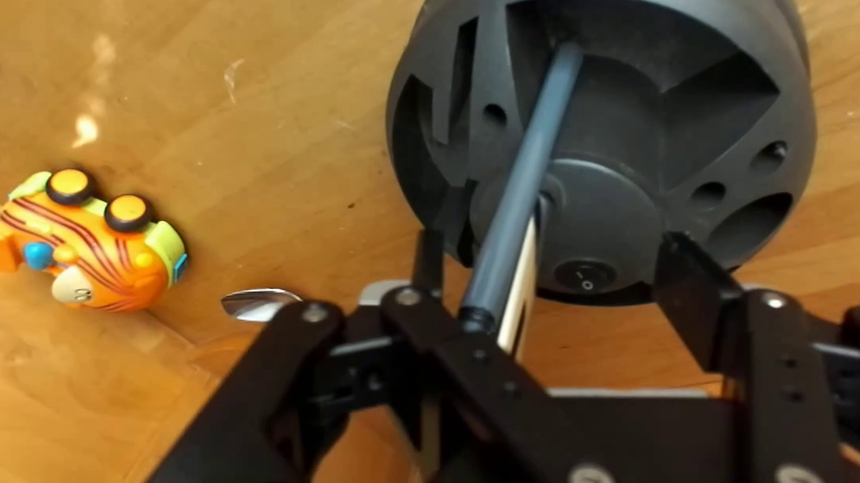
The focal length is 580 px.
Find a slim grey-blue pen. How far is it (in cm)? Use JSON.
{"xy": [525, 178], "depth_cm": 16.8}
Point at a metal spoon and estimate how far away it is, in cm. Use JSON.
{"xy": [258, 303], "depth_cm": 45.1}
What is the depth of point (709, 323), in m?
0.13
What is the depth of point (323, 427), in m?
0.11
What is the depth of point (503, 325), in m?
0.14
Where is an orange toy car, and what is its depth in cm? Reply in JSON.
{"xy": [89, 253], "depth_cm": 39.1}
